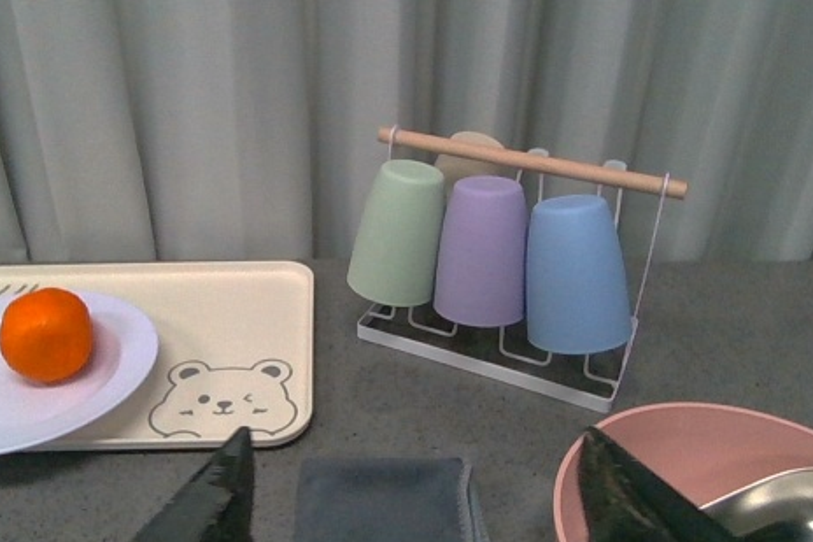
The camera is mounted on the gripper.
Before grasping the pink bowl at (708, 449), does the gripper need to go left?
no

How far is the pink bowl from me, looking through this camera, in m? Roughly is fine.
0.42 m

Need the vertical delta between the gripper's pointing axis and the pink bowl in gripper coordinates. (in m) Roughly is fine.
0.23 m down

